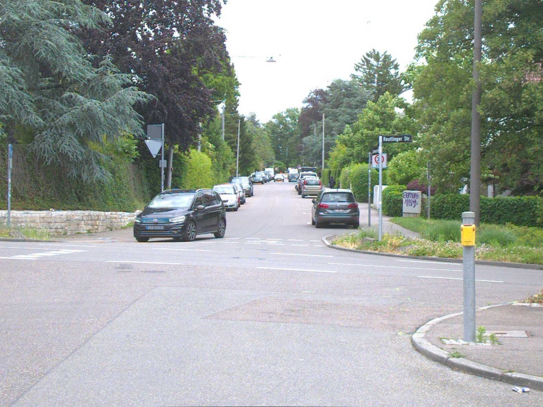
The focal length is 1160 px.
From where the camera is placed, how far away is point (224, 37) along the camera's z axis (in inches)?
2259

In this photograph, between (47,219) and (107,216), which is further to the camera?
(107,216)

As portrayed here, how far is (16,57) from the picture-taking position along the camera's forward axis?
38852 mm

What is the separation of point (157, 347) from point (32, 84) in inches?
1173

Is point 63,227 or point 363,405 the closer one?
point 363,405

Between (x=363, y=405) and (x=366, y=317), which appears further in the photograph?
(x=366, y=317)

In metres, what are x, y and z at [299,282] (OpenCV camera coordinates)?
(0.44, 1.25, 18.45)

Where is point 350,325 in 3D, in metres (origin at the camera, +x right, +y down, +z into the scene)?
(0.85, 1.31, 12.60)

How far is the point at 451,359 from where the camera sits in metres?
9.86

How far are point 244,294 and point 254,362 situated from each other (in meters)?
5.88

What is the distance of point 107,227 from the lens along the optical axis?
4251 cm

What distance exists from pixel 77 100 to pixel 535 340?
3290 cm

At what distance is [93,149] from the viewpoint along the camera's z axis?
135ft

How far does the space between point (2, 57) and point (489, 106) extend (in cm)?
1620

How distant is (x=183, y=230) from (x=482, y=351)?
25.8 metres

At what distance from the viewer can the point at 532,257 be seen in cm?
2708

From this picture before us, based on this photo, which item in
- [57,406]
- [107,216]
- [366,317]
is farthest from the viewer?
[107,216]

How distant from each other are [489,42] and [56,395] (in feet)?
110

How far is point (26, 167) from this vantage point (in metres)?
40.4

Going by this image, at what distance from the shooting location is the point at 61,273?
64.2 feet

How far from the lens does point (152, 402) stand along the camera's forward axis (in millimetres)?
8038

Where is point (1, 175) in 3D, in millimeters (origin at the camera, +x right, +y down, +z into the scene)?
(-9257, -966, 39686)

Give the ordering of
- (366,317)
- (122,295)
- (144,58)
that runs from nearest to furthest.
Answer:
(366,317) → (122,295) → (144,58)
